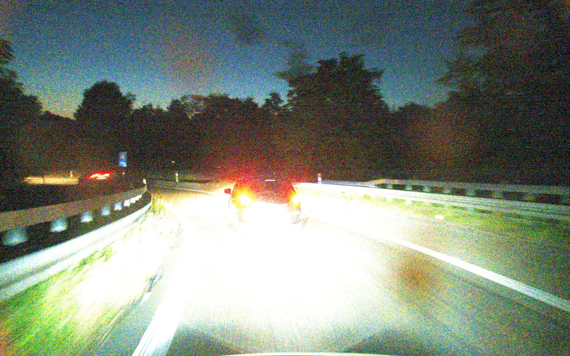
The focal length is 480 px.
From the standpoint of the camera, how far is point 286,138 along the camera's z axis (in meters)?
35.0

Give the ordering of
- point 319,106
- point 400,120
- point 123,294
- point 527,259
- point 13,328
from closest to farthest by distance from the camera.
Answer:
1. point 13,328
2. point 123,294
3. point 527,259
4. point 319,106
5. point 400,120

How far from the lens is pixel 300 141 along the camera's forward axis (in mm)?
32897

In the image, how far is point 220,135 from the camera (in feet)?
154

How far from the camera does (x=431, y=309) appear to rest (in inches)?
236

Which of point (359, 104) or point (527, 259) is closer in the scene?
point (527, 259)

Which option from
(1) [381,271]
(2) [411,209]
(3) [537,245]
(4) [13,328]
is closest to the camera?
(4) [13,328]

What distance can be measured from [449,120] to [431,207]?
42.5m

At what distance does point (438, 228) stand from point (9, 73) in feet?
37.5

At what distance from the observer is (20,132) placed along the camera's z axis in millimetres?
11027

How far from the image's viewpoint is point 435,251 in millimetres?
10059

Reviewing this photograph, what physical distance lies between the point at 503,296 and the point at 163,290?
4887mm

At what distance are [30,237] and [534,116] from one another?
1256cm

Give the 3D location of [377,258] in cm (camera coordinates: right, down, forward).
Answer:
(171, 155, 935)

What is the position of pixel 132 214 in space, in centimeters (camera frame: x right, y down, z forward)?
(-392, 94, 1198)

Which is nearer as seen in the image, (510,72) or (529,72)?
(529,72)

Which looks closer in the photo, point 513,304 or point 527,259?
point 513,304

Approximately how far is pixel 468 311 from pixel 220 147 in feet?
145

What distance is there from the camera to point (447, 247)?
10.5 m

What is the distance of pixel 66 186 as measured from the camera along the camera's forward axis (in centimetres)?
4600

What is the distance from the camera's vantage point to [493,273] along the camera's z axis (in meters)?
7.97

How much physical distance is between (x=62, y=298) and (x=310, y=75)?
27.7 meters

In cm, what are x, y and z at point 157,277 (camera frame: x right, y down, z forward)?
(-214, 158, 776)
